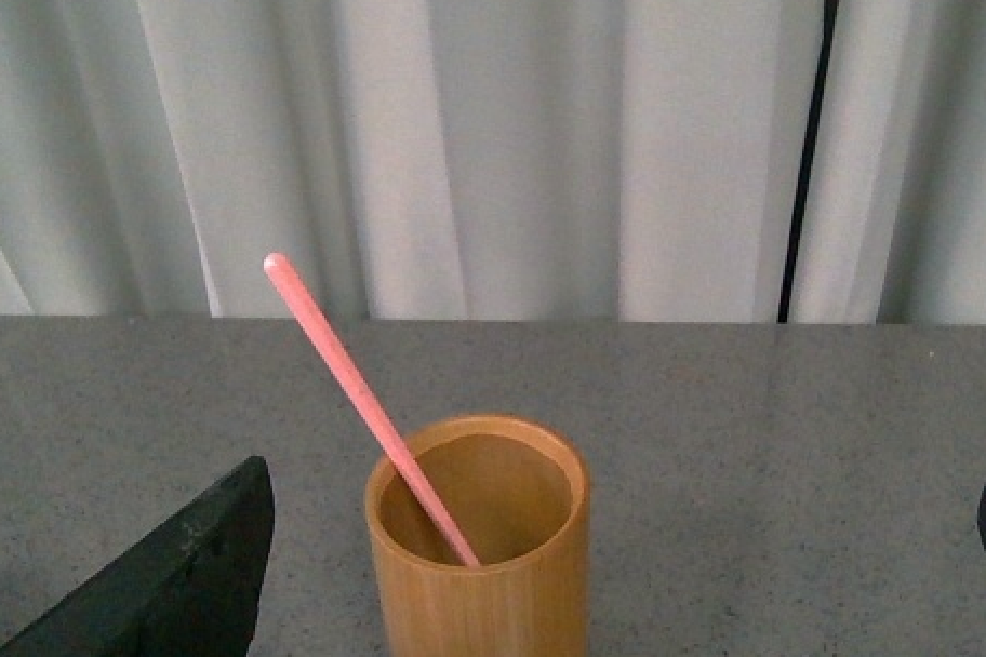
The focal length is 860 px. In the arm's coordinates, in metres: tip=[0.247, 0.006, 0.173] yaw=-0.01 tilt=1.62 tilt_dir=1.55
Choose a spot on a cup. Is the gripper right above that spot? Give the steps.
Cup: at (487, 640)
Going straight down, the gripper lands: below the picture
Error right in the picture ≈ -0.030 m
Error up in the picture ≈ 0.128 m
Picture right, in the arm's axes = (cos(yaw), sin(yaw)) = (cos(-0.01), sin(-0.01)) = (1.000, -0.010)
Picture up, in the arm's axes = (-sin(yaw), cos(yaw)) = (0.010, 1.000)
Move = error right × picture right + error up × picture up = -0.030 × (1.000, -0.010) + 0.128 × (0.010, 1.000) = (-0.029, 0.128) m
Target = tip + move = (0.247, 0.006) + (-0.029, 0.128) = (0.218, 0.134) m
Length of the move = √((-0.029)² + 0.128²) = 0.131 m
Lined up (within 0.02 m)? 0.131 ≥ 0.02, so no
